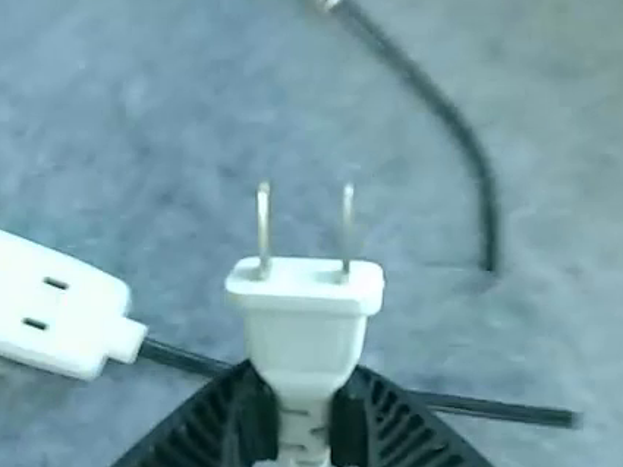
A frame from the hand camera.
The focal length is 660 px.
the spot at x=106, y=15 further than 22 inches from cam
Answer yes or no.

no

Quick one: depth of the spot at x=439, y=210 (inches)?

9.2 inches

How far off is the spot at x=439, y=210 from the spot at x=145, y=157 (inches)?

4.0 inches

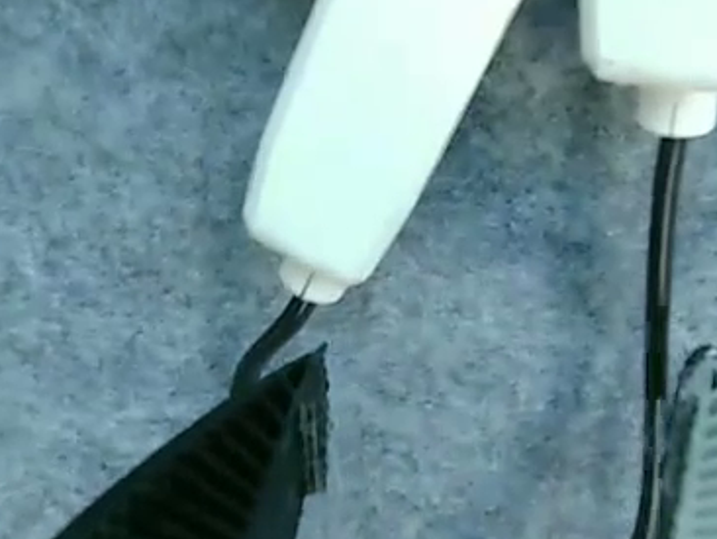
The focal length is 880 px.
the spot at x=353, y=69 further than 10 inches from cam
Answer yes or no.

no

Quick one: depth of the spot at x=549, y=126 (inches)?

5.7 inches

How far off is the spot at x=561, y=277 from the spot at x=353, y=69 (inches)?

2.3 inches

